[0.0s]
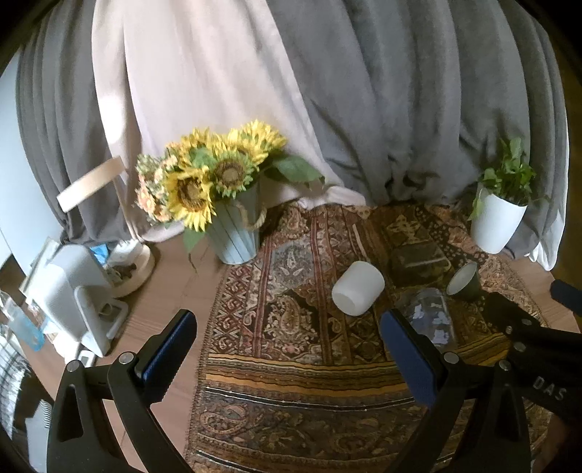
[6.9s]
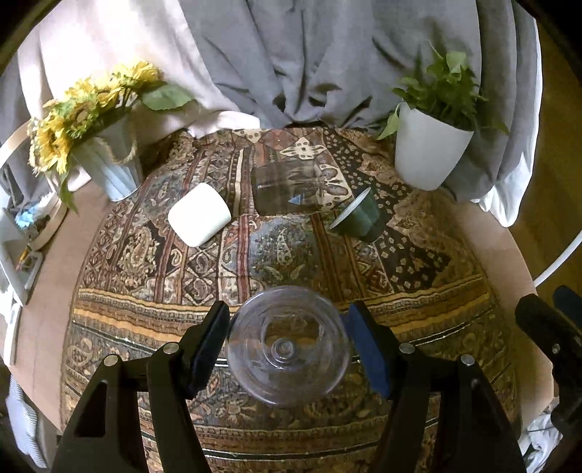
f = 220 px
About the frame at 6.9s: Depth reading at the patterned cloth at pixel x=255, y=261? 0.277 m
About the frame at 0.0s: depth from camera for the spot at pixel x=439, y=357 0.062 m
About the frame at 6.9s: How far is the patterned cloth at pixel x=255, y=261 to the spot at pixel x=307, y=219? 0.097 m
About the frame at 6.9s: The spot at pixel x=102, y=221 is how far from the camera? 0.334 m
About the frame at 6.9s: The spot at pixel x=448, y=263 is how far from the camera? 0.266 m
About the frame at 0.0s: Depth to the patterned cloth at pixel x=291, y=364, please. 0.284 m
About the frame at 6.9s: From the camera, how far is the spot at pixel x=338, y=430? 0.157 m
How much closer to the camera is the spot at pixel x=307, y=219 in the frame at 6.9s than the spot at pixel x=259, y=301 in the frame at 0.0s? 0.064 m
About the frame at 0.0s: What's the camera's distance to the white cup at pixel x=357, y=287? 0.309 m
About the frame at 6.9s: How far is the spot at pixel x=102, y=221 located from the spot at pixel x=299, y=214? 0.392 m
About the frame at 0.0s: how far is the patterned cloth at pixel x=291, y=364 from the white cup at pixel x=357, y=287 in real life 0.145 m
